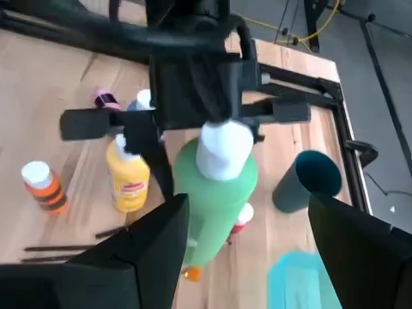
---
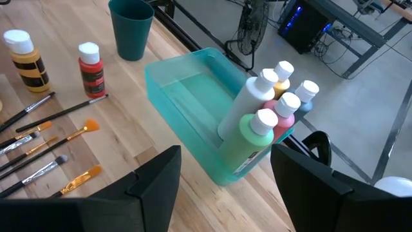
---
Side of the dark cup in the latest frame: left.
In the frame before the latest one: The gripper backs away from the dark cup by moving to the left.
